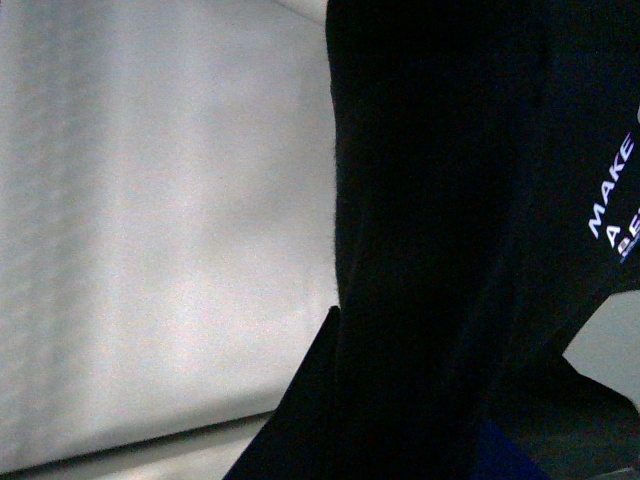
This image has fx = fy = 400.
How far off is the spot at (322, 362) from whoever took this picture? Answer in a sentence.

The range from the camera to the spot at (322, 362) is 0.071 m.

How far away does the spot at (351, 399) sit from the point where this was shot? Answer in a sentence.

Looking through the camera, the spot at (351, 399) is about 0.069 m away.

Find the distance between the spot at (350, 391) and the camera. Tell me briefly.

The camera depth at the spot at (350, 391) is 0.070 m.

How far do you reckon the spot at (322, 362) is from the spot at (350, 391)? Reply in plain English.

Straight-line distance, the spot at (322, 362) to the spot at (350, 391): 0.007 m.

